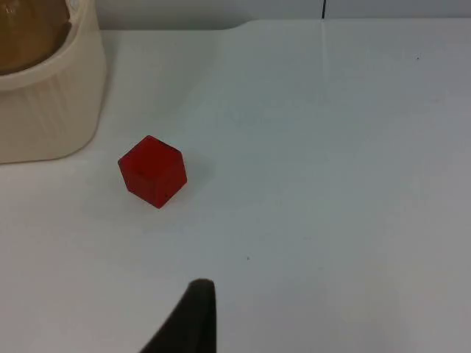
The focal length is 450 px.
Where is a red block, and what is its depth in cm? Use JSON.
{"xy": [152, 167], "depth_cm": 46.4}
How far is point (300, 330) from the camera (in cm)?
39.9
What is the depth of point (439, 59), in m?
0.640
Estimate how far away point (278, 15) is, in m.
0.726
